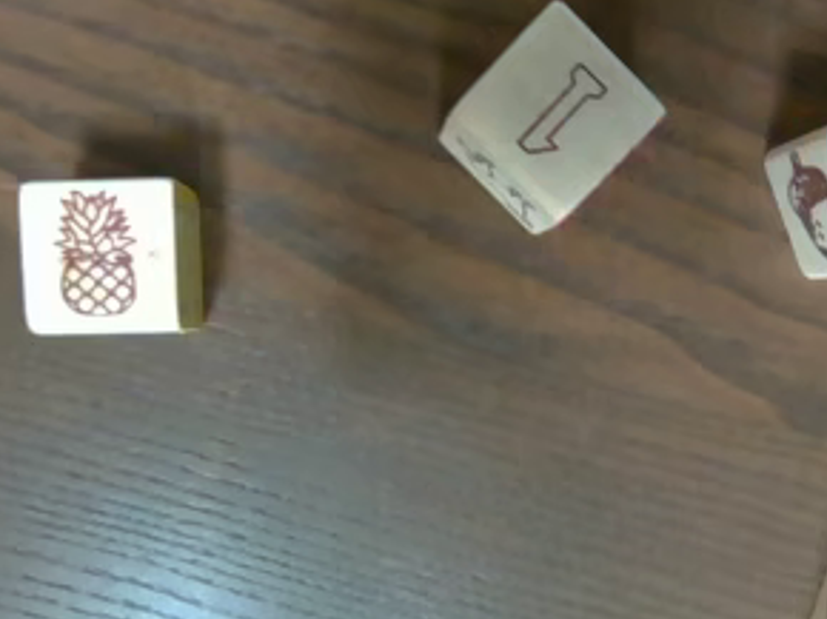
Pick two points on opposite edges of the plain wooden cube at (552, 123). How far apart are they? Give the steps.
True span ≈ 3.0 cm
Edges: (494, 65), (605, 176)
Span in the image = sqrt((605 - 494)^2 + (176 - 65)^2) = 157 px
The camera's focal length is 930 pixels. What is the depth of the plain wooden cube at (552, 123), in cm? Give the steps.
Distance = focal length * true span / span in the image = 930 * 3.0 / 157 = 17.8 cm
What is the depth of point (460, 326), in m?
0.21
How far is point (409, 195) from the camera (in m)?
0.21
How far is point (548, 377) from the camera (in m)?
0.21
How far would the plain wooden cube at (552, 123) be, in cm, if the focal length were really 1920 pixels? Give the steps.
Distance = focal length * true span / span in the image = 1920 * 3.0 / 157 = 36.7 cm
